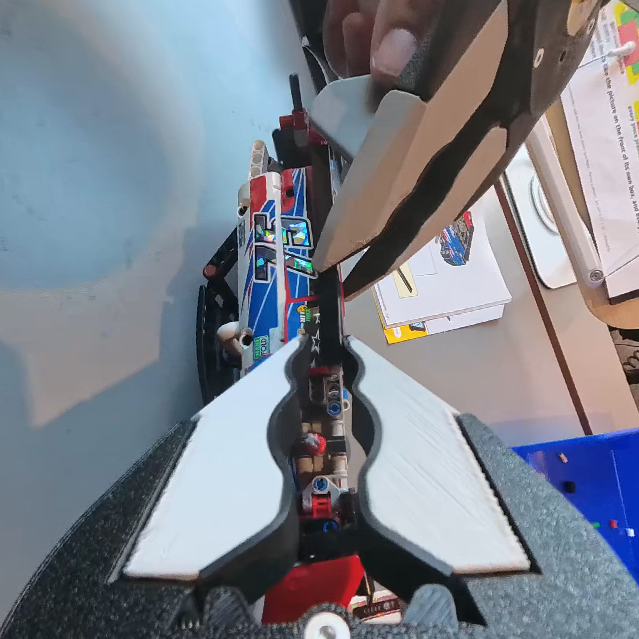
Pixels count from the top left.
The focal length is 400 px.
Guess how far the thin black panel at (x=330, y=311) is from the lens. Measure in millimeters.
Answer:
Approximately 159 mm
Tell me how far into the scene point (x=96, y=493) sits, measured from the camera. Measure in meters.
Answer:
Approximately 0.195 m
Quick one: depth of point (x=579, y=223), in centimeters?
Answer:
Approximately 42.6 cm
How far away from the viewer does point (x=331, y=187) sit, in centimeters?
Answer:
Approximately 18.7 cm
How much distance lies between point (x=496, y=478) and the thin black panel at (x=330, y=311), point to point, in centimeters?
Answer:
Approximately 9.6 cm
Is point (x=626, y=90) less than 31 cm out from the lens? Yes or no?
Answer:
No
